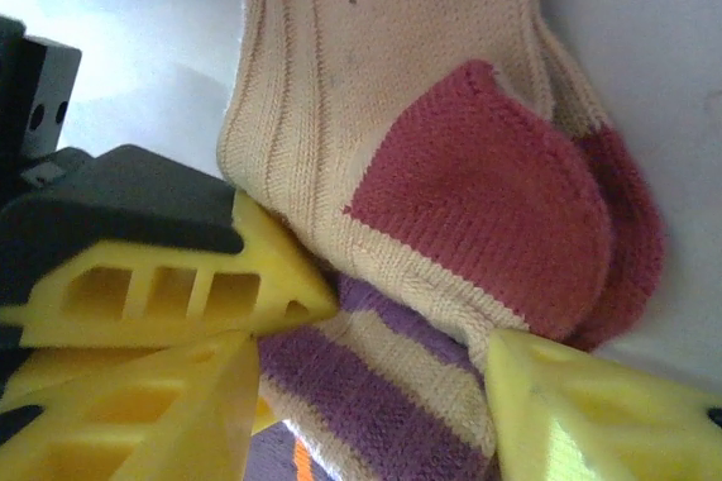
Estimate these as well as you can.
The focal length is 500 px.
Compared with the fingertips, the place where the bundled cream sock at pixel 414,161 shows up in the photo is higher.
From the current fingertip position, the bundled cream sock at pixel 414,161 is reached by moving 0.7 cm to the right, 3.5 cm up and 1.2 cm forward.
